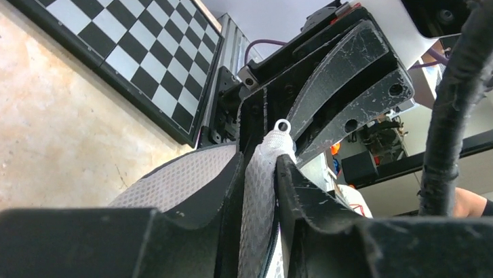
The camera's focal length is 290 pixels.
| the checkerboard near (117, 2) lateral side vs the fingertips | left |
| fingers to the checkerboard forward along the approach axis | 11.6 in |
